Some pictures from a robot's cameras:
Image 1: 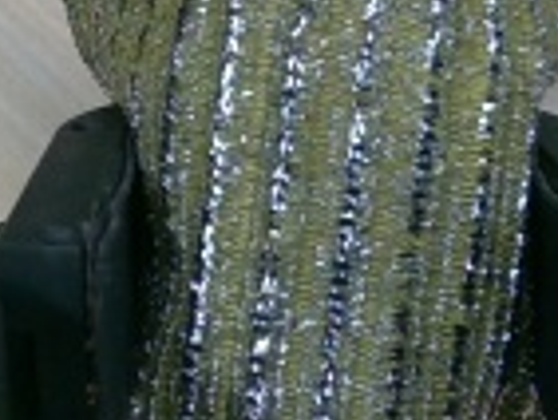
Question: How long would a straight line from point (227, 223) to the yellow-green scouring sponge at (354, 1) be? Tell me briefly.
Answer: Around 2.3 cm, point to point.

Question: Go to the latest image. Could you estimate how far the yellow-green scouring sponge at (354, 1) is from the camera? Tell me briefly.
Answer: 7.4 cm.

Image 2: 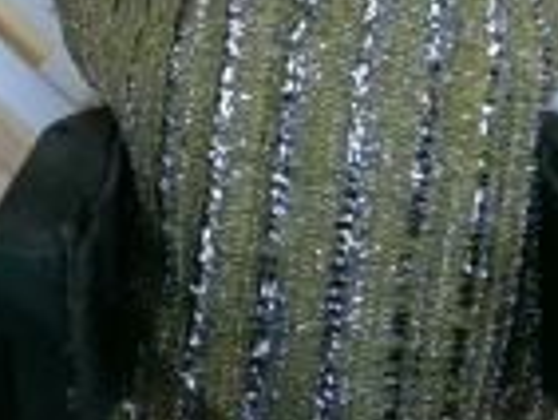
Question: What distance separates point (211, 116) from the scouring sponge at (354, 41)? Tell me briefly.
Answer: 1.5 cm

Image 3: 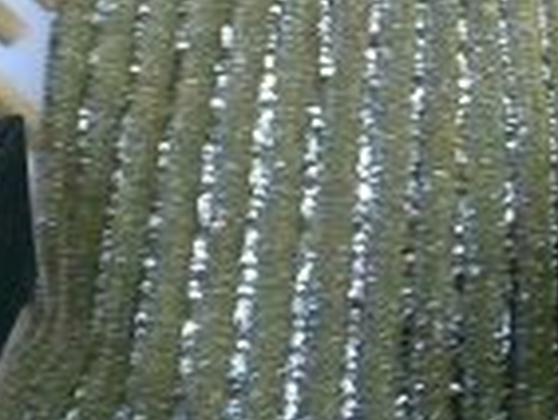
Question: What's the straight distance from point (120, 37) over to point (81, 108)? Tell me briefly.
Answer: Roughly 1.0 cm.

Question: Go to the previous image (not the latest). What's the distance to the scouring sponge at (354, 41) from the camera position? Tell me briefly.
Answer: The scouring sponge at (354, 41) sits about 7.4 cm away.

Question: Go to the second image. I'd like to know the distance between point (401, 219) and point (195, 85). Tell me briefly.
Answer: Looks like 2.2 cm.

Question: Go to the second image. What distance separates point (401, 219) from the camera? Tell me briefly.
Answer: About 7.9 cm from the camera.

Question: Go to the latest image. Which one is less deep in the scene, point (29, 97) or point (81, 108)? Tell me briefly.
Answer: Pretty sure it's point (81, 108).

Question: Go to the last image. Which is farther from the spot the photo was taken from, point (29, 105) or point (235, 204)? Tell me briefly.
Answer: Point (29, 105) is more distant.

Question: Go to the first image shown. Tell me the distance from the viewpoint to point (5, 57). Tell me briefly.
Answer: About 17.4 cm from the camera.

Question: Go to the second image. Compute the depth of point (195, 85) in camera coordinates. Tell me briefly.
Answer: I'd estimate 7.9 cm.

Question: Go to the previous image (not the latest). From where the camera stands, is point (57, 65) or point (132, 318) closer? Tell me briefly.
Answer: It looks like point (132, 318) is nearer.

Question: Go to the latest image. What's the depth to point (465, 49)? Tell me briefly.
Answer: The camera is 10.1 cm from point (465, 49).

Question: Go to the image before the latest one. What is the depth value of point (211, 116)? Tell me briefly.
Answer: 7.9 cm or so.

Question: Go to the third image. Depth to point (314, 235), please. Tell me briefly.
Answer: It's roughly 9.6 cm from the lens.

